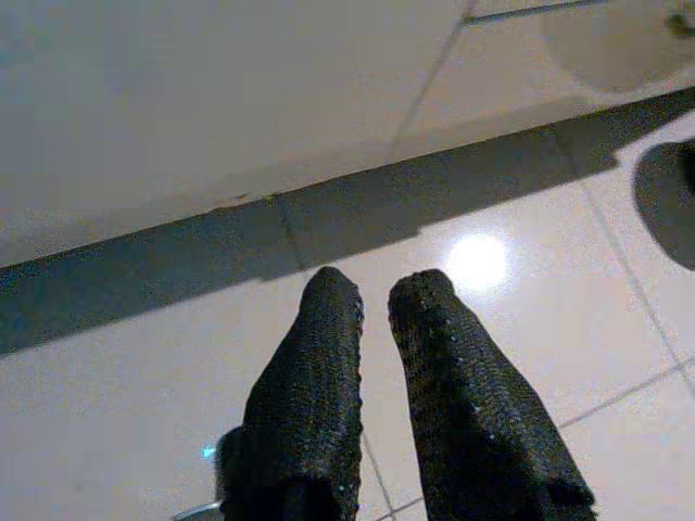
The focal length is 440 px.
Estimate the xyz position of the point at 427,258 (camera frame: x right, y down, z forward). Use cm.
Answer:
(13.7, 0.6, 75.5)

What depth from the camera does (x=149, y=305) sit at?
2.089 feet

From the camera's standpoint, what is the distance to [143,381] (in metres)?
0.610

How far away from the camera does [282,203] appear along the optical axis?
2.367 feet

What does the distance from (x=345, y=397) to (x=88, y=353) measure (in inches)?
26.23

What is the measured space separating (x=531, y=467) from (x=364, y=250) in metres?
0.673

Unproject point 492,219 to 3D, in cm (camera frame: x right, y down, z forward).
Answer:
(26.8, -6.6, 80.8)

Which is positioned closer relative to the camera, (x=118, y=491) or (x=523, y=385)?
(x=523, y=385)

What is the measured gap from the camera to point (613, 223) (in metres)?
0.861

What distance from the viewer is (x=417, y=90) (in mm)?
532

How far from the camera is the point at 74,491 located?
56.0 cm

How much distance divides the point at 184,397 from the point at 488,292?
1.701 feet

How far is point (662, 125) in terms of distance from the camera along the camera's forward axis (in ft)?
3.117

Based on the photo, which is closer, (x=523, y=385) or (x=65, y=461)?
(x=523, y=385)

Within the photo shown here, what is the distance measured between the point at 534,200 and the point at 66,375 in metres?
0.831

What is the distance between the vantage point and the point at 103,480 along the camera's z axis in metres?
0.568

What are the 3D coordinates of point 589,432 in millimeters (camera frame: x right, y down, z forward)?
(404, 297, 725)

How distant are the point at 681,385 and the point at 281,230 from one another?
773 mm

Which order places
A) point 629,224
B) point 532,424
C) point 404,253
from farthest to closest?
1. point 629,224
2. point 404,253
3. point 532,424

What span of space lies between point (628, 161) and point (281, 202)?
0.725 metres

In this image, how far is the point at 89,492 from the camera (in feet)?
1.844

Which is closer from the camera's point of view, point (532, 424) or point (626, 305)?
point (532, 424)

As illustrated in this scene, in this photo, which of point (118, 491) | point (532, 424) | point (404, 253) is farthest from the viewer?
point (404, 253)
